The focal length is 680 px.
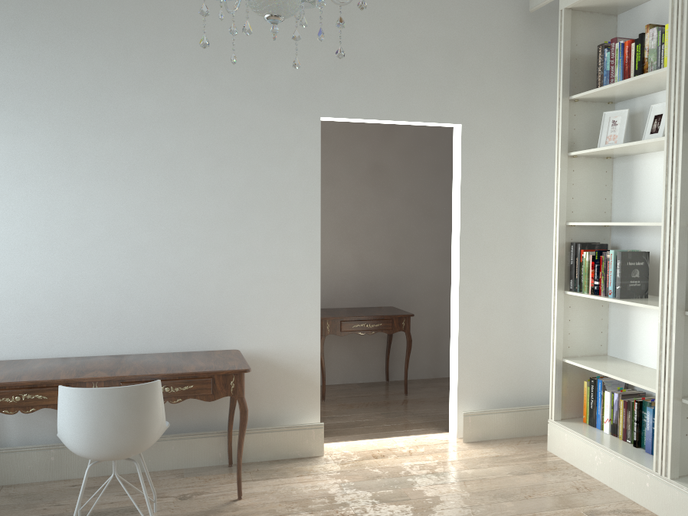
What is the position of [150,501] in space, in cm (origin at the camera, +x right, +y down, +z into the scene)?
(-96, 120, 337)

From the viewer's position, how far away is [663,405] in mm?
3147

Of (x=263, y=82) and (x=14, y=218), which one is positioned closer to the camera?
(x=14, y=218)

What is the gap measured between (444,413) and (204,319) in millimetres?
2000

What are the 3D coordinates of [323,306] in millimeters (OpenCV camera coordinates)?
(-171, 412, 5745)

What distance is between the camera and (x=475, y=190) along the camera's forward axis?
429 centimetres

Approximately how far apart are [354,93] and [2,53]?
1886mm

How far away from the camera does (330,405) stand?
514cm

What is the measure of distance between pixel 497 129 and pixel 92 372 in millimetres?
2776

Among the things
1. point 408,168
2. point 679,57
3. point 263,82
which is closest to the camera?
point 679,57

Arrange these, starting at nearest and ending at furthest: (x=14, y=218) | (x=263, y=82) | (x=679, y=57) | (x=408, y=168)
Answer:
(x=679, y=57)
(x=14, y=218)
(x=263, y=82)
(x=408, y=168)

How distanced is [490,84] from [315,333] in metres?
1.91

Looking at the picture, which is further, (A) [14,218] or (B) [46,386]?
(A) [14,218]

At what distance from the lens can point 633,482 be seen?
11.0 ft

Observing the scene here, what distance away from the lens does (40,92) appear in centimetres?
362

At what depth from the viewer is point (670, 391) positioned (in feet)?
10.2

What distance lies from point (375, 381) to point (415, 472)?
7.11 ft

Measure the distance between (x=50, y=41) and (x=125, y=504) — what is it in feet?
7.88

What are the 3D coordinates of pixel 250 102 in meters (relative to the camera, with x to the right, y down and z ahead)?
(-0.53, -0.89, 3.90)

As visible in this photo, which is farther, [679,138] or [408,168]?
[408,168]

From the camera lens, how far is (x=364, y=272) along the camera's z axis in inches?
229

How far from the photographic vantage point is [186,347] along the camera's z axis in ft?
12.7

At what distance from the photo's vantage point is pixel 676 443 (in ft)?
10.2
